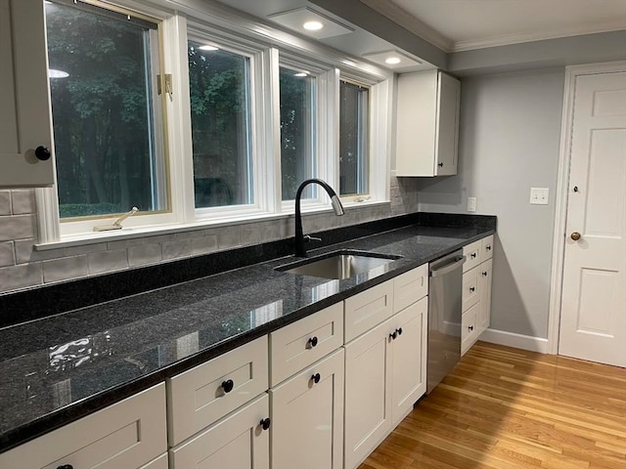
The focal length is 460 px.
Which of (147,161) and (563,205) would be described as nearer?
(147,161)

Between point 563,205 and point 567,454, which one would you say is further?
point 563,205

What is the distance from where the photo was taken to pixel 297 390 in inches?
63.3

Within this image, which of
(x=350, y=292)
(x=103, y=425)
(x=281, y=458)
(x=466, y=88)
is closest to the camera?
(x=103, y=425)

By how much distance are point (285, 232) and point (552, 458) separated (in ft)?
5.70

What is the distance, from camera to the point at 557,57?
305 cm

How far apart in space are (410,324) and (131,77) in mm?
1757

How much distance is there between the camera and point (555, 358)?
11.4ft

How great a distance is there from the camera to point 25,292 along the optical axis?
141 centimetres

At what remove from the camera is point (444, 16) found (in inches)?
108

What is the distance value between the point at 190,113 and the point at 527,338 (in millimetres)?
3056

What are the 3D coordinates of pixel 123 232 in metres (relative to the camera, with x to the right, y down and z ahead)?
(-0.71, -0.01, 1.72)

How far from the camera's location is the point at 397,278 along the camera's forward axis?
7.36 feet

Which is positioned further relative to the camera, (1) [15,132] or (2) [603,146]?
(2) [603,146]

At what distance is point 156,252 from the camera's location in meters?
1.83

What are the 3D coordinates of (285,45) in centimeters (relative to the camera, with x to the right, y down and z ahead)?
(-15, -99, 241)

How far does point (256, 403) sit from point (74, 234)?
0.87 meters

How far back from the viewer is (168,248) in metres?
1.88

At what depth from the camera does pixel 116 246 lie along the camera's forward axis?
1.68 m

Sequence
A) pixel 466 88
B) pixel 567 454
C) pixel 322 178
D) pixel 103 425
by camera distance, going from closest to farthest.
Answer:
pixel 103 425 < pixel 567 454 < pixel 322 178 < pixel 466 88

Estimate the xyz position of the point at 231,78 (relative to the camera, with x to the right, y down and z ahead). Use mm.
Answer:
(-406, -775, 2291)

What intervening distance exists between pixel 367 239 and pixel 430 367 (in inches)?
35.8

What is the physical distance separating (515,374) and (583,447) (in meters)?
0.85
